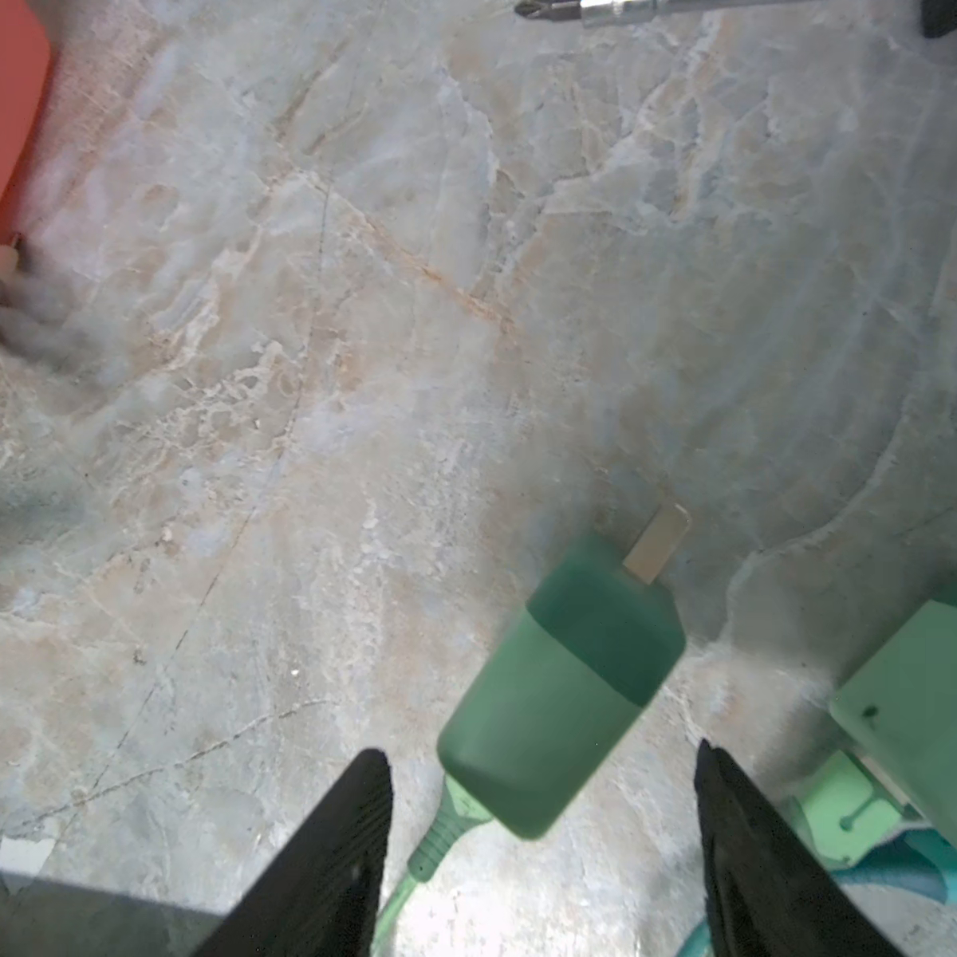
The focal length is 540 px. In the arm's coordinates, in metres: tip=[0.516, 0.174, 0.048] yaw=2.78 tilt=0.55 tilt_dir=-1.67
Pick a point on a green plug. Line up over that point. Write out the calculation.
Green plug: at (567, 679)
Where the gripper would land: (533, 777)
Error right in the image ≈ 0.007 m
Error up in the image ≈ 0.016 m
Image right, in the arm's axes = (cos(yaw), sin(yaw)) = (cos(2.78), sin(2.78)) = (-0.935, 0.354)
Image up, in the arm's axes = (-sin(yaw), cos(yaw)) = (-0.354, -0.935)
Move = error right × image right + error up × image up = 0.007 × (-0.935, 0.354) + 0.016 × (-0.354, -0.935) = (-0.012, -0.012) m
Goal = tip + move = (0.516, 0.174) + (-0.012, -0.012) = (0.504, 0.162) m
Length of the move = √((-0.012)² + (-0.012)²) = 0.017 m
Lined up already (within 0.02 m)? 0.017 < 0.02, so yes
